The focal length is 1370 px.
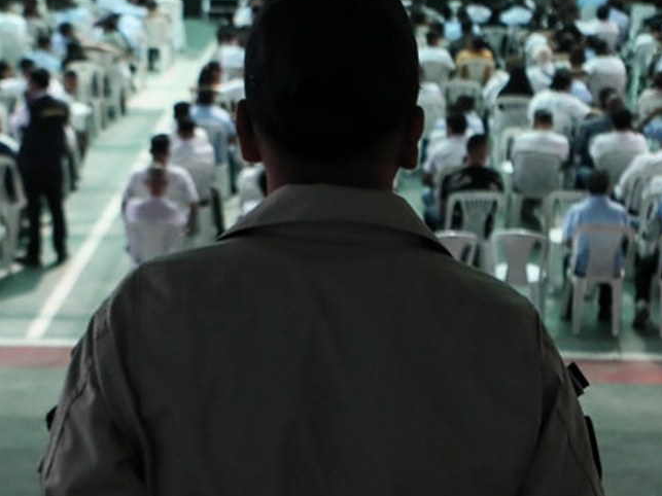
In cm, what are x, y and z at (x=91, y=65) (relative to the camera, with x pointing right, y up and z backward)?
(-213, 162, -1221)

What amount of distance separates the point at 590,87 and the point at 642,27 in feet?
12.7

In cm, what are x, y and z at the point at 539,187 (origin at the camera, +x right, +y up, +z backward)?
(143, 41, -952)

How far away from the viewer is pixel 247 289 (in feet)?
4.81

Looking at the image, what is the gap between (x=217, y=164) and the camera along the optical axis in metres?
10.3

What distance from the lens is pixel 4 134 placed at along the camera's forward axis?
1006 centimetres

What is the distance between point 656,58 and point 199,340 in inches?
490

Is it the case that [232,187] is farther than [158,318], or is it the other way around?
[232,187]

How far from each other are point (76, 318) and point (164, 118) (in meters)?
5.49

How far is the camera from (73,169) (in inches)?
415

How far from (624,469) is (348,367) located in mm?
4265

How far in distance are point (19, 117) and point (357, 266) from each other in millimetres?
8912

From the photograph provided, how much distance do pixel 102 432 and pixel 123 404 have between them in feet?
0.12

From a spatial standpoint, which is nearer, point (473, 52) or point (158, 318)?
point (158, 318)

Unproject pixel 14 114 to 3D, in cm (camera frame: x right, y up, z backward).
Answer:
(-254, 107, -1104)

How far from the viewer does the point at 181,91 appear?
1459 cm

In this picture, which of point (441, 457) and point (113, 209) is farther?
point (113, 209)

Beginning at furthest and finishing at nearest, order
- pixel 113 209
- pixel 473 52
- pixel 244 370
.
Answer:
pixel 473 52 > pixel 113 209 > pixel 244 370

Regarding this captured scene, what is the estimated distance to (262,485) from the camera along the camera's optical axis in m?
1.46

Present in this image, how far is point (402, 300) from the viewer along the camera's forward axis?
4.82 ft

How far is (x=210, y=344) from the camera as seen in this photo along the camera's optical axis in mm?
1455

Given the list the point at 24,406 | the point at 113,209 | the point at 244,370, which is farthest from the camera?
the point at 113,209

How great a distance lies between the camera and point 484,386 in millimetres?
1467
